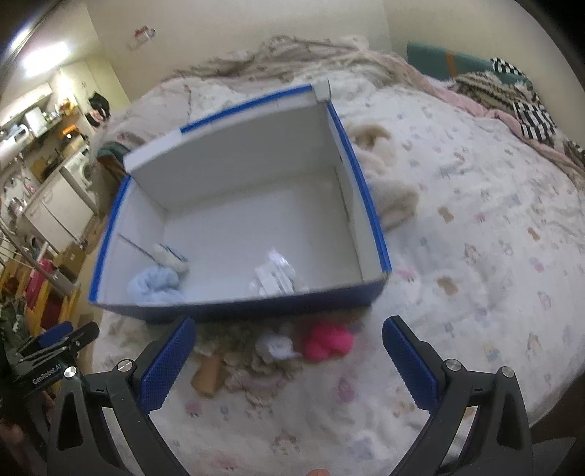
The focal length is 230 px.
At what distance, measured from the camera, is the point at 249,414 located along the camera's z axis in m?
0.190

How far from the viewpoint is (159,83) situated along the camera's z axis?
1.082 meters

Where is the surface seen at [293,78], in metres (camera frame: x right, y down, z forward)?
(0.013, -0.958, 0.954)

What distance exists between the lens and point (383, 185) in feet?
0.854

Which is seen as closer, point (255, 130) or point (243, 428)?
point (243, 428)

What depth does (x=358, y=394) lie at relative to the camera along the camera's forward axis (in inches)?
7.10

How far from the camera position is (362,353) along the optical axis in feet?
0.672

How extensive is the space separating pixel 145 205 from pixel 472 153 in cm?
66.4

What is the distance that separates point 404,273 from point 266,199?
22.4 cm

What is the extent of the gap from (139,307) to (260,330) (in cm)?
13.6

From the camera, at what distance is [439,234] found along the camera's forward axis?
0.254 metres

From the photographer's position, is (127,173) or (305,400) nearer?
(305,400)

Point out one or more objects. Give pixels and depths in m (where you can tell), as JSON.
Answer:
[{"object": "light blue soft toy", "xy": [155, 284], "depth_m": 0.257}, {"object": "box", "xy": [234, 309]}]

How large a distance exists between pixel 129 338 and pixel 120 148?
1.697 feet

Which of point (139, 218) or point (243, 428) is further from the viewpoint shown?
point (139, 218)

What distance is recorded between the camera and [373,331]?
0.216 meters

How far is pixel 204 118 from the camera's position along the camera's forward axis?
44.1 cm

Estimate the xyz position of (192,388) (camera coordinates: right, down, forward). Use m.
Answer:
(-0.119, 0.161, 0.218)
